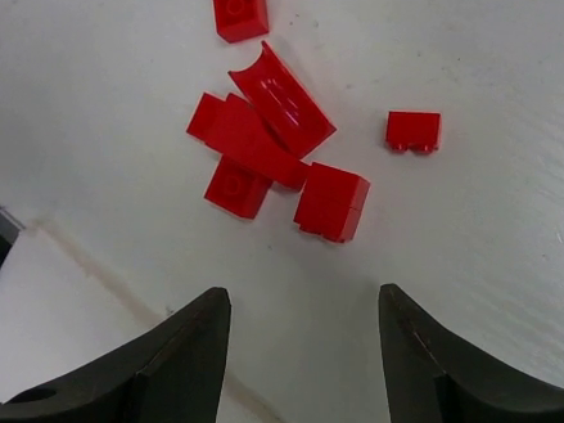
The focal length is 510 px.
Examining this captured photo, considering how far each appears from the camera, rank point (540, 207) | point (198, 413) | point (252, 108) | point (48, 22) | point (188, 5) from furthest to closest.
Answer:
point (48, 22)
point (188, 5)
point (252, 108)
point (540, 207)
point (198, 413)

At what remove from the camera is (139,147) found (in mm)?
197

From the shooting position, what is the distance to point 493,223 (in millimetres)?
147

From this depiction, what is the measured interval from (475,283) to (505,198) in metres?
0.027

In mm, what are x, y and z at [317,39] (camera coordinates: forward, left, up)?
(174, -12, 58)

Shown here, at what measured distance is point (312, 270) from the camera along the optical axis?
0.167 meters

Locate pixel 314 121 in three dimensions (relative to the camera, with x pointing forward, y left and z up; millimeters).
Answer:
(164, -11, 29)

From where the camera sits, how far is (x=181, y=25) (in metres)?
0.194

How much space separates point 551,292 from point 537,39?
0.247 feet

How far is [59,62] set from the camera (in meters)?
0.215

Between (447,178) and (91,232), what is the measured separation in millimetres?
134

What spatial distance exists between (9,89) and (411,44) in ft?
0.551

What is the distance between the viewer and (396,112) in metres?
0.155

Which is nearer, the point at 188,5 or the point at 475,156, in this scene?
the point at 475,156

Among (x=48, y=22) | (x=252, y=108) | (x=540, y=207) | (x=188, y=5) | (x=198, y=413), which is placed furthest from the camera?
(x=48, y=22)

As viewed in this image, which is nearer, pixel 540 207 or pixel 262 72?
pixel 540 207

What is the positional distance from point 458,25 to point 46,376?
0.645 feet

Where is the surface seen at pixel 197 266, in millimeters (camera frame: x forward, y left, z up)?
(183, 30, -20)

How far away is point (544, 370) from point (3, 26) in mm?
248

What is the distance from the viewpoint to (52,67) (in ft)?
0.709

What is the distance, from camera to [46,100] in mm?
216

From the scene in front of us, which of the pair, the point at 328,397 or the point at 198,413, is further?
the point at 328,397

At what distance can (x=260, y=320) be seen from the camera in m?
0.172
